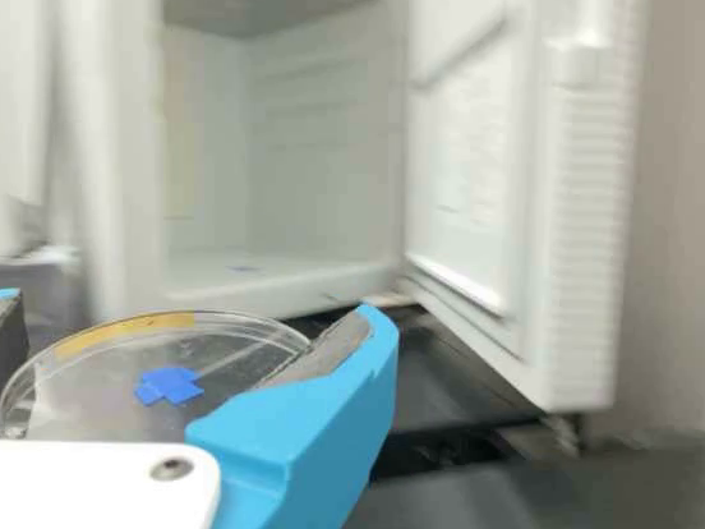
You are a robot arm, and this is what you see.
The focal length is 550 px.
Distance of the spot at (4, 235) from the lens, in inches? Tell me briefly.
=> The spot at (4, 235) appears at a camera distance of 14.8 inches.
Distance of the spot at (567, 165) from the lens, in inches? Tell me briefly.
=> The spot at (567, 165) is at a depth of 10.8 inches.
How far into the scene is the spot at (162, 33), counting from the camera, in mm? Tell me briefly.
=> The distance between the lens and the spot at (162, 33) is 659 millimeters.
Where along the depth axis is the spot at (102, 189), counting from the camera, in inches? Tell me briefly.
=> The distance between the lens and the spot at (102, 189) is 15.2 inches.
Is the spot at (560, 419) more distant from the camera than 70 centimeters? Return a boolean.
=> False
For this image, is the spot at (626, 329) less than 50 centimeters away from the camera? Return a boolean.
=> True
